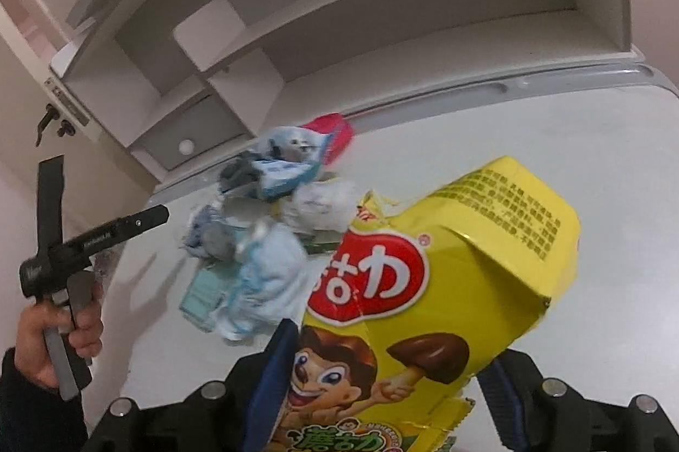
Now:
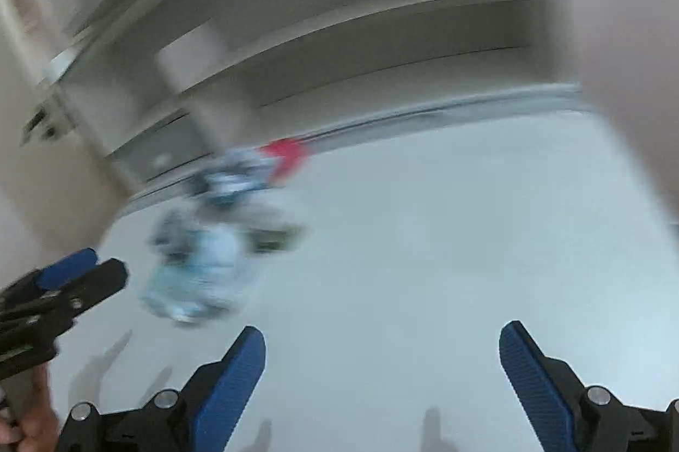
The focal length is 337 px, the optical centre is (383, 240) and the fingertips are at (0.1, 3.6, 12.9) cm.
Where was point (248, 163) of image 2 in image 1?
[300, 142]
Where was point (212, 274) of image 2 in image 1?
[264, 290]
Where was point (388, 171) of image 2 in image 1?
[452, 153]
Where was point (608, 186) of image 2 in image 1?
out of view
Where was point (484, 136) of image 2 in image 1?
[554, 112]
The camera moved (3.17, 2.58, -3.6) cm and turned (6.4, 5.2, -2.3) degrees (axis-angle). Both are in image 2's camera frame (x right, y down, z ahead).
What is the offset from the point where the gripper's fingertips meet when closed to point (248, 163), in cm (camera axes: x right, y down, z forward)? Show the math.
Match in image 1: (300, 142)
Lens distortion: too large to triangulate
Depth by eye ≈ 29.7 cm
Right of the camera ≈ -12.9 cm
Down from the camera ≈ -7.4 cm
Offset = (right, down, depth) - fingertips = (-12.9, -7.4, 29.7) - (0.1, 3.6, 12.9) = (-13.0, -11.0, 16.8) cm
Between the fingers? no
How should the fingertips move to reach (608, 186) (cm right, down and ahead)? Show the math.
Match in image 1: out of view, so can't triangulate
Depth by eye ≈ 22.9 cm
Right of the camera ≈ 18.5 cm
Down from the camera ≈ -4.4 cm
Offset = (right, down, depth) - fingertips = (18.5, -4.4, 22.9) - (0.1, 3.6, 12.9) = (18.4, -8.0, 10.0) cm
Between the fingers? no
